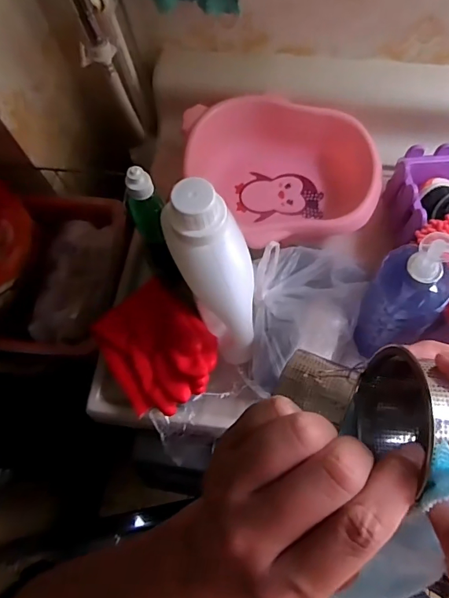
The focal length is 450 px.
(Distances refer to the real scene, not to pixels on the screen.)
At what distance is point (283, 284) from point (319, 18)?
0.43 m

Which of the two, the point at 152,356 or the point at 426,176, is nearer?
the point at 152,356

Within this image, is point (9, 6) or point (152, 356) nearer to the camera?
point (152, 356)

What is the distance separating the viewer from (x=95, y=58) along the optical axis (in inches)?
26.57

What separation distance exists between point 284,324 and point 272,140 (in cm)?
36.4

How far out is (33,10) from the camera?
0.74 meters

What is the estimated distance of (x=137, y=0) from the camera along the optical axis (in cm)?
71.9

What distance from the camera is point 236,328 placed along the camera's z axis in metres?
0.52

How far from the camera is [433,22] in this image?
0.66 meters

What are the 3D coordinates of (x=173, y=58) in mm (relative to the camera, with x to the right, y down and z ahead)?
(-78, -388, 766)

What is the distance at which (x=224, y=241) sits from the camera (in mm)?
487

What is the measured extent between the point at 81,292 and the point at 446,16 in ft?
2.20

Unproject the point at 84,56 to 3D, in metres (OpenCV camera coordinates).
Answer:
(-0.192, -0.339, 0.676)

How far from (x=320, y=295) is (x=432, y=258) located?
15.8cm

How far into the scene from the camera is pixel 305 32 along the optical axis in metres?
0.72

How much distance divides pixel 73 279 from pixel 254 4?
48.8cm

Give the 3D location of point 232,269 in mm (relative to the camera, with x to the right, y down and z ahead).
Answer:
(11, -31, 496)

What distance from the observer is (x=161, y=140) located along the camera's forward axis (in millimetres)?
821

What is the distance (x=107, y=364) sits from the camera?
0.63 meters

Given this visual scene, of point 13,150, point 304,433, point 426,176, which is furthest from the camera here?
point 13,150

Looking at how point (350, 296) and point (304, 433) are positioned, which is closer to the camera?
point (304, 433)

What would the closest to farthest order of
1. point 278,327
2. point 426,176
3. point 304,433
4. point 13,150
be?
point 304,433, point 278,327, point 426,176, point 13,150

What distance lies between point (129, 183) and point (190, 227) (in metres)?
0.13
